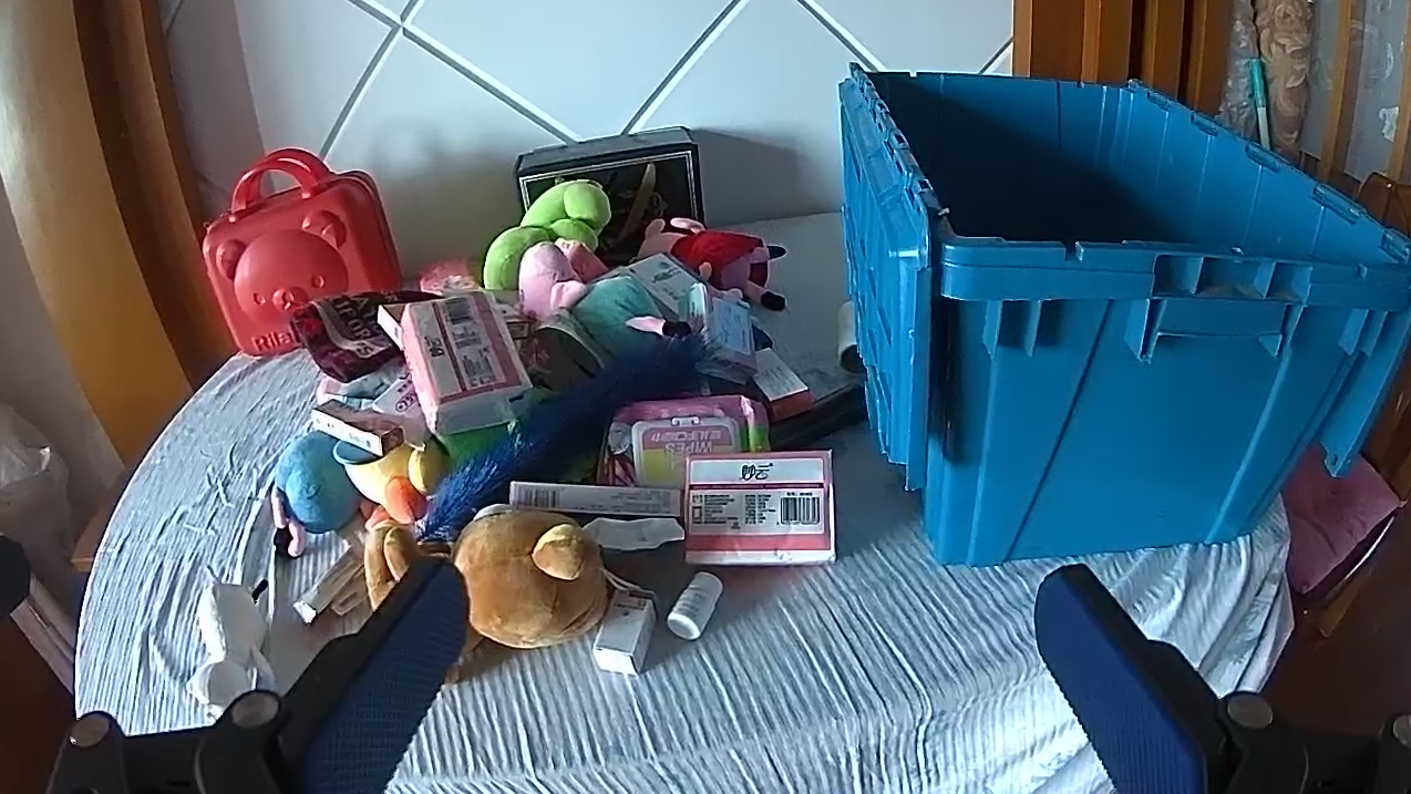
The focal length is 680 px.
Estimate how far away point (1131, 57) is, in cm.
102.7
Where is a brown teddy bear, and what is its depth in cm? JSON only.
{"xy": [526, 579], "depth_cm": 40.8}
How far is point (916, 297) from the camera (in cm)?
34.8
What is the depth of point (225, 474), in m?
0.660
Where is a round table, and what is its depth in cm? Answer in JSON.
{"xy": [748, 740], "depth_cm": 40.9}
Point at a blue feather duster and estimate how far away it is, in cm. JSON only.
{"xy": [570, 435], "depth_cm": 56.4}
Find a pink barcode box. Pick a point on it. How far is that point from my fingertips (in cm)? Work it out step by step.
Where the fingertips would meet: at (752, 558), depth: about 12.9 cm
Pink barcode box: at (761, 507), depth: about 51.3 cm
Ahead = object depth - fingertip depth = 51.3 - 12.9 = 38.4 cm
Right of the fingertips: about 1.0 cm
Down from the fingertips: about 6.8 cm
Straight-line distance = sqrt(ahead^2 + right^2 + down^2) = sqrt(38.4^2 + 1.0^2 + 6.8^2) = 39.0 cm
